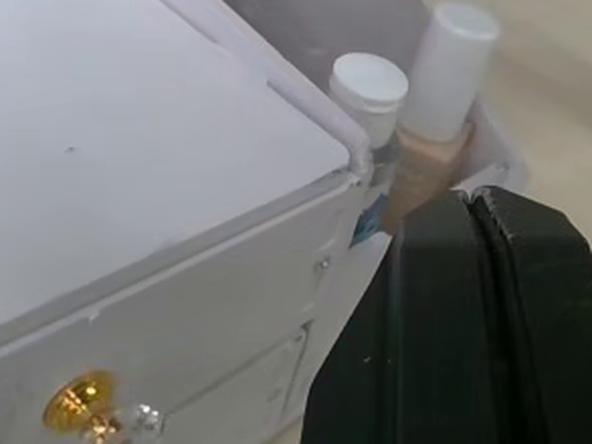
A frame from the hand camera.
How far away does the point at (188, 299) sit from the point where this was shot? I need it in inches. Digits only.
6.9

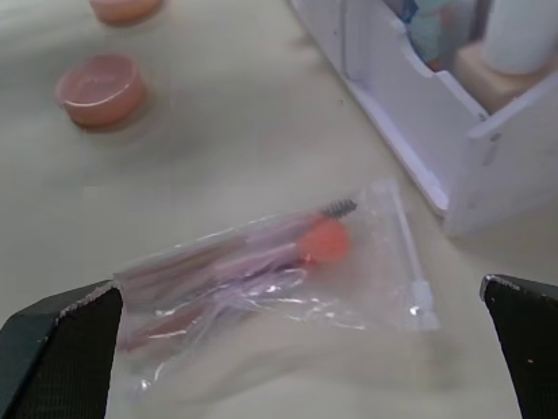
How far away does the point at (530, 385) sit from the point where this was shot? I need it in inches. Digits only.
3.4

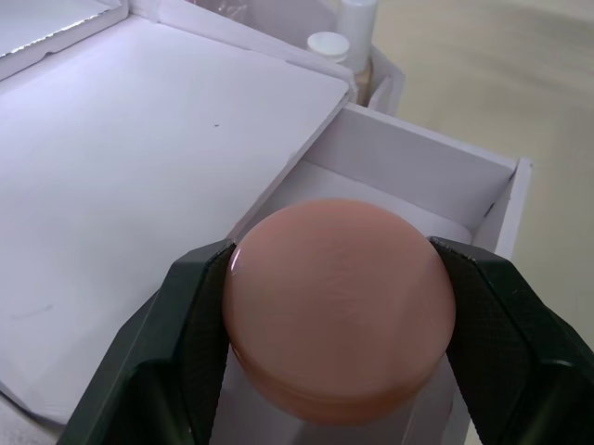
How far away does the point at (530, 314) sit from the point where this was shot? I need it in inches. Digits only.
2.4

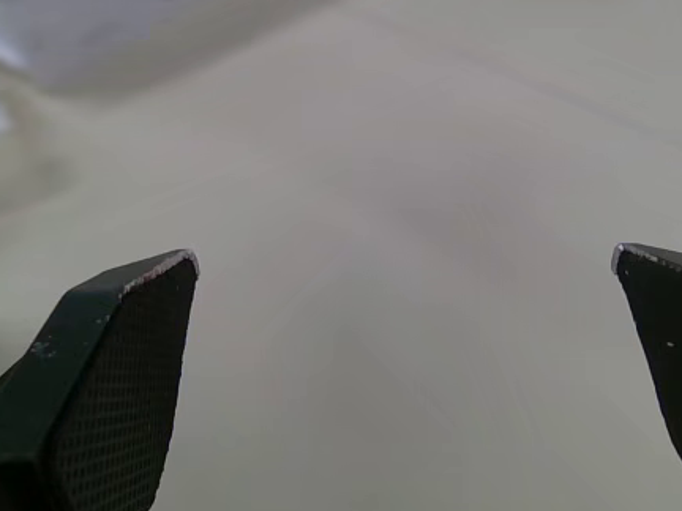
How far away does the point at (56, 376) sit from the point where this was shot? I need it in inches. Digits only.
2.5

